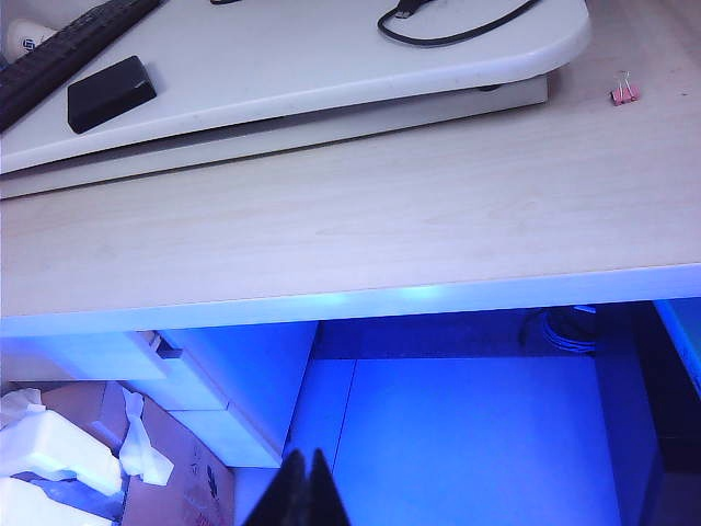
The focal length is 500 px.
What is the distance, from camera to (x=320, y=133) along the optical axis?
15.99 inches

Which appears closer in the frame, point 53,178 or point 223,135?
point 223,135

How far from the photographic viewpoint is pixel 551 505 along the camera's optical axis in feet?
2.434

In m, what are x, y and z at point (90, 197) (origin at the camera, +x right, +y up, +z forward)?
(-0.256, 0.061, 0.481)

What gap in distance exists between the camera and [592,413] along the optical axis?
826mm

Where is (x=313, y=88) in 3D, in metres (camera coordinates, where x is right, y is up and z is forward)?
(-0.032, 0.128, 0.369)

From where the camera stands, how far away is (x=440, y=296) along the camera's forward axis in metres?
0.283

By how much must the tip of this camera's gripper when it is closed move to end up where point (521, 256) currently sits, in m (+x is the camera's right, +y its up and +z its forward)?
(0.100, 0.040, 0.180)

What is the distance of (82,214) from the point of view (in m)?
0.462

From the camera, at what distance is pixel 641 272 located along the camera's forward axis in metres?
0.249

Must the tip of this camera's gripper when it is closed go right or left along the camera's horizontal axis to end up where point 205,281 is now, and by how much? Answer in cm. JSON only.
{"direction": "left", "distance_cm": 9.5}

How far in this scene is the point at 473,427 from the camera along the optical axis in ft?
2.845

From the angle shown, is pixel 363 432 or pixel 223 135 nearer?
pixel 223 135

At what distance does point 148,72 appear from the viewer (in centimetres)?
51.7

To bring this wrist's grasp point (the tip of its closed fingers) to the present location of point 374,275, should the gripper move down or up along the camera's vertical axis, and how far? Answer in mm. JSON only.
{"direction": "up", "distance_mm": 29}

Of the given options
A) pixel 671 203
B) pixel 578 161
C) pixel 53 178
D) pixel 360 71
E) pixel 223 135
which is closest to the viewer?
pixel 671 203

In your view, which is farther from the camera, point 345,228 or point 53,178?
point 53,178

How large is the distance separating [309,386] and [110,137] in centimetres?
70.7

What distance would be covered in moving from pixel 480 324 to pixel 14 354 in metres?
0.804

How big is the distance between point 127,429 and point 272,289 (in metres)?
0.519

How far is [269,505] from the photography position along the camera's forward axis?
0.079 metres

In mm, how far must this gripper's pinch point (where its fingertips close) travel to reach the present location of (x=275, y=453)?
833

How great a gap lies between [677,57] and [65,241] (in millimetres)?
510

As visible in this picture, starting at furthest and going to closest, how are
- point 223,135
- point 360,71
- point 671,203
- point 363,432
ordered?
1. point 363,432
2. point 223,135
3. point 360,71
4. point 671,203

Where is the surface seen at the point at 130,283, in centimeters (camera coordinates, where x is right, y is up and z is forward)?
(-16.6, -1.6, 36.7)

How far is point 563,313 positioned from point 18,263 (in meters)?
0.884

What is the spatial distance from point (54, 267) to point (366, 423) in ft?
2.144
